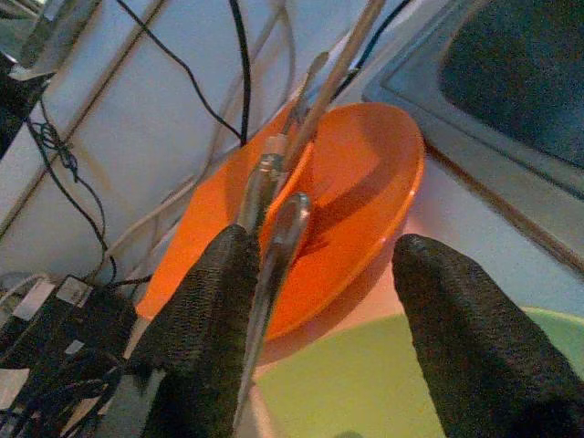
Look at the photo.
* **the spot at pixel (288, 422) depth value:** 177 millimetres
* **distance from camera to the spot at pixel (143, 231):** 479 millimetres
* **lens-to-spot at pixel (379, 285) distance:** 192 millimetres
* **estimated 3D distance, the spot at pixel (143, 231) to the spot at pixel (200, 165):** 122 millimetres
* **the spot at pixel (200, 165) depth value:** 440 millimetres
